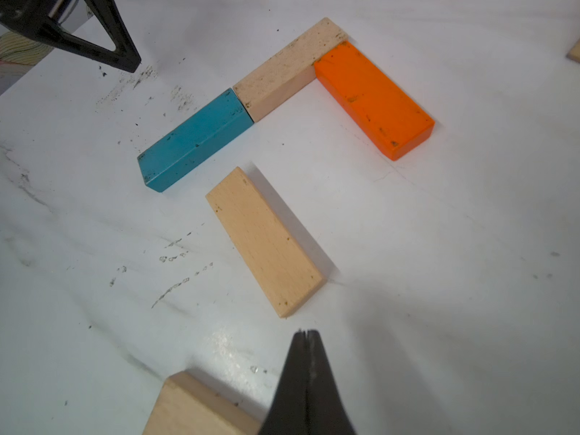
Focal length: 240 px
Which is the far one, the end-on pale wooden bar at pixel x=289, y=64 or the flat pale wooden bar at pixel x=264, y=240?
the end-on pale wooden bar
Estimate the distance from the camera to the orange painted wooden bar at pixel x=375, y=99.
14.7 cm
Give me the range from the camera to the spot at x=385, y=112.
14.2 cm
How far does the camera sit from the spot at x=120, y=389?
15.7 cm
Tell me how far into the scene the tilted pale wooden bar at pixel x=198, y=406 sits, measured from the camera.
12.5 cm
